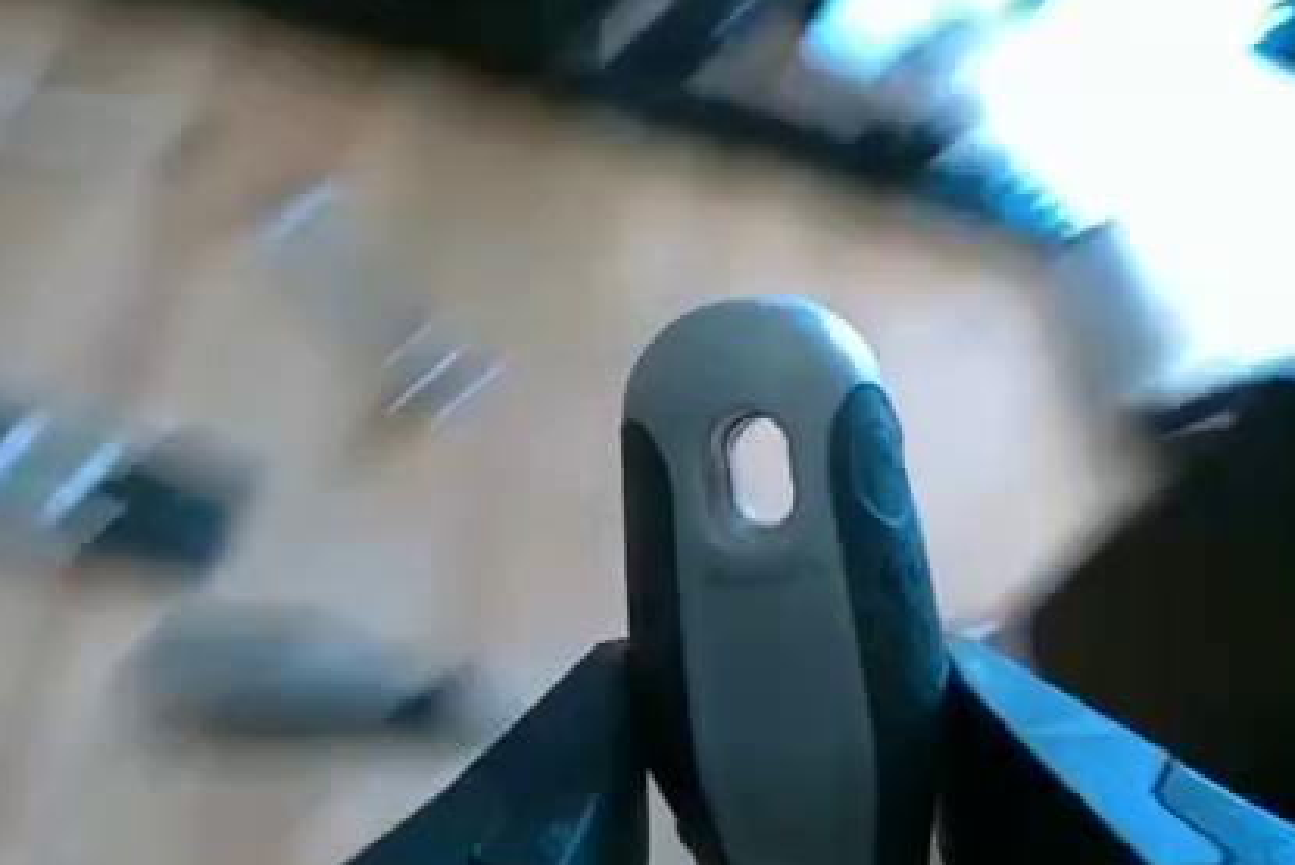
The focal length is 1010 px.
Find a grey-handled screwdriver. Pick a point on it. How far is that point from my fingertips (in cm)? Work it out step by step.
Where the fingertips would meet: pixel (797, 681), depth ≈ 10.9 cm
Grey-handled screwdriver: pixel (787, 641), depth ≈ 8.6 cm
Forward = object depth - fingertip depth = 8.6 - 10.9 = -2.3 cm
Right of the fingertips ≈ -0.3 cm
Down from the fingertips ≈ -0.7 cm
Straight-line distance = sqrt(forward^2 + right^2 + down^2) = sqrt((-2.3)^2 + (-0.3)^2 + (-0.7)^2) = 2.4 cm
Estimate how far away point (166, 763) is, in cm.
29.7
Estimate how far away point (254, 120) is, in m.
0.468
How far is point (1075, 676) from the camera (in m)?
0.278
